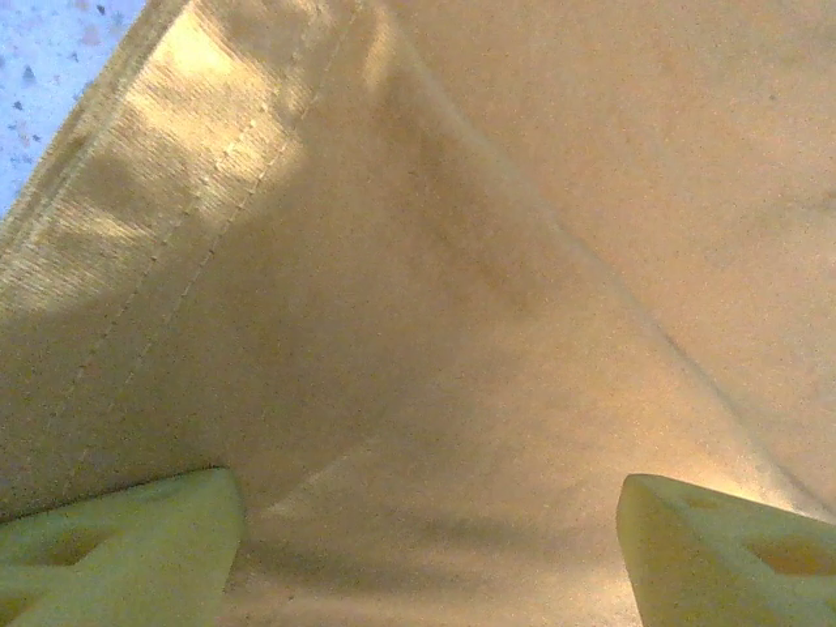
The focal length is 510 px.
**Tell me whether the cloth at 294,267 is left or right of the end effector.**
Left.

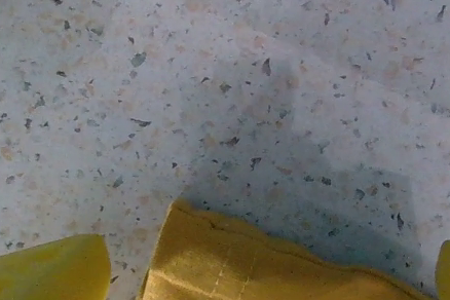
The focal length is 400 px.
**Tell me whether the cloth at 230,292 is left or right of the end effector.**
Left.

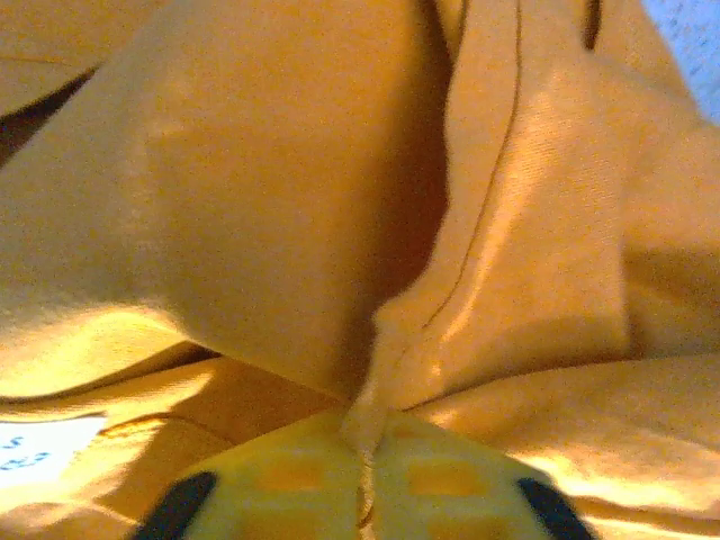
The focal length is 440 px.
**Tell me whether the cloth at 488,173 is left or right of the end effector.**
Right.

